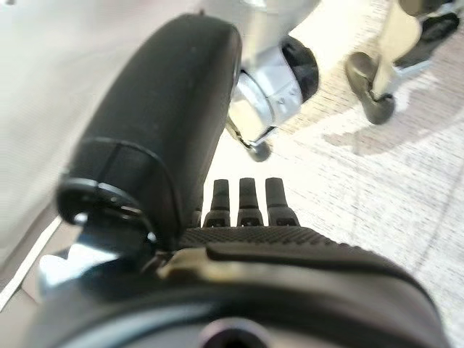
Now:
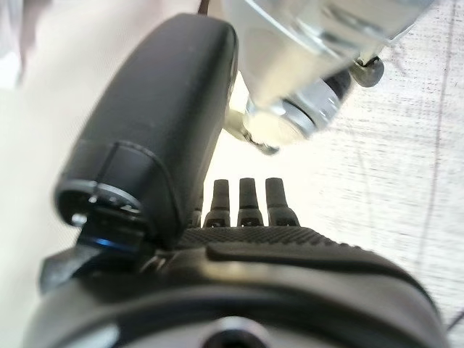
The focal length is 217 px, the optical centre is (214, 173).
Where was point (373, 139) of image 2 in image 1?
[363, 177]
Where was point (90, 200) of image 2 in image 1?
on the gripper
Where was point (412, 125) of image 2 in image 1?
[409, 175]
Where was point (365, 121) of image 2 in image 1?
[360, 157]
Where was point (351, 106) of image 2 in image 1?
[352, 138]
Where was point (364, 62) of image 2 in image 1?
[376, 97]
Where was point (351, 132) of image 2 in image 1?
[344, 163]
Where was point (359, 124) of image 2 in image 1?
[354, 158]
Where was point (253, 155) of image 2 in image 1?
[241, 157]
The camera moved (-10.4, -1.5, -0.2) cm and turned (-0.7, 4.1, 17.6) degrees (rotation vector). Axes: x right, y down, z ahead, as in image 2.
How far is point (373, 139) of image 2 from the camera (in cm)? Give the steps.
Same point in image 1: (363, 177)
Lens distortion: small
Corrected for the turn = (363, 177) rotated by (0.7, -4.1, -17.6) degrees = (336, 133)
Disparity in x = 336 - 373 = -37 px
Pixels from centre = 336 - 214 = 122 px
Depth = (focal length · move right - pixels from centre · move ahead) / disparity = (217 · (-10.4) - 122 · (-0.2)) / (-37) = (-2256.8 - (-24.4)) / (-37) = -2232.4 / (-37) = 60.3 cm
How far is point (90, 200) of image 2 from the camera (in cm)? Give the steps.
Same point in image 1: it moves with the camera, so can't triangulate
Depth ≈ 5.2 cm
